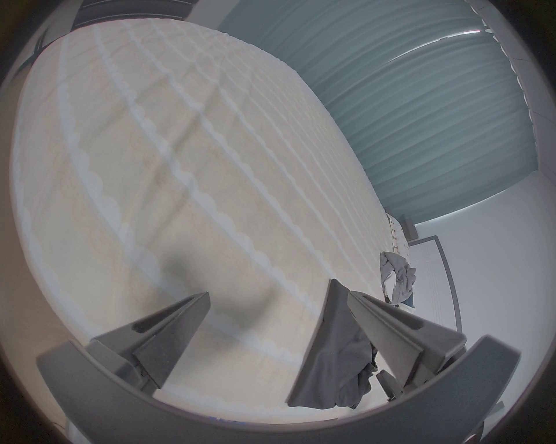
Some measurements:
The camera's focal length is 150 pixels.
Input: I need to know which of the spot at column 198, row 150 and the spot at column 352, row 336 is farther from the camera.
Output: The spot at column 352, row 336.
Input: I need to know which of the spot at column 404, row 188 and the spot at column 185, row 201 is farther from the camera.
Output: The spot at column 404, row 188.
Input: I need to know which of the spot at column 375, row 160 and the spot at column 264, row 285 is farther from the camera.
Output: The spot at column 375, row 160.
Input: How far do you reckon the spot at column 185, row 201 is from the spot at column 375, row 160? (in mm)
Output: About 1684 millimeters.
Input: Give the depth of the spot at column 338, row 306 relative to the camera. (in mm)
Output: About 220 millimeters.
